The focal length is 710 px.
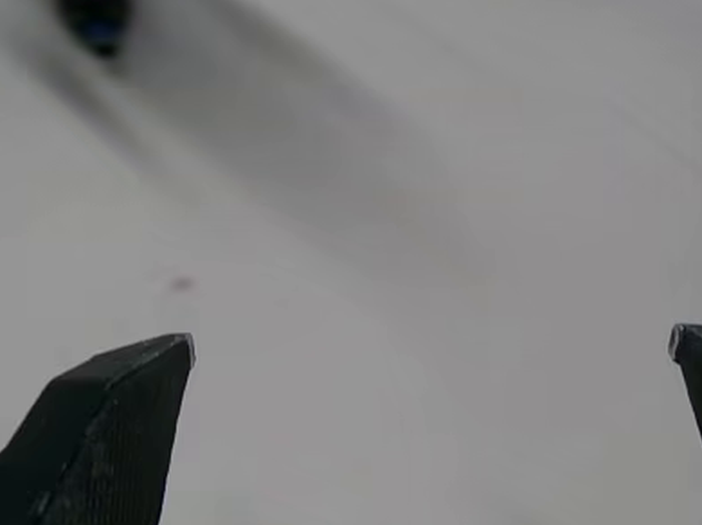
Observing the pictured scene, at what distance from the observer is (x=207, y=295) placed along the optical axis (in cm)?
24.8

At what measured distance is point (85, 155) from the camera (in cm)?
28.9

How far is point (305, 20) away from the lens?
1.207ft

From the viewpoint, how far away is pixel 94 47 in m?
0.314

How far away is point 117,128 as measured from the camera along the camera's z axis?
30.1 centimetres

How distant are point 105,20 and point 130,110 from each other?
1.58 inches

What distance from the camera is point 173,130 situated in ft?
1.001

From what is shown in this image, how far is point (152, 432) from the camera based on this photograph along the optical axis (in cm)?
8.6

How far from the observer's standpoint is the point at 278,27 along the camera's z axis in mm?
361

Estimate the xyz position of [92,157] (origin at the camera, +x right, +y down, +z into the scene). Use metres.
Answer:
(-0.104, -0.042, 0.289)

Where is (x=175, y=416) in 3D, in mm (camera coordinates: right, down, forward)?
(-24, 21, 98)

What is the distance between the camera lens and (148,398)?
0.085 meters

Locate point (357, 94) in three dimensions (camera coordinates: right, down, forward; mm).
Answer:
(3, -79, 337)

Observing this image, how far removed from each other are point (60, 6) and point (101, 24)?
0.74 inches
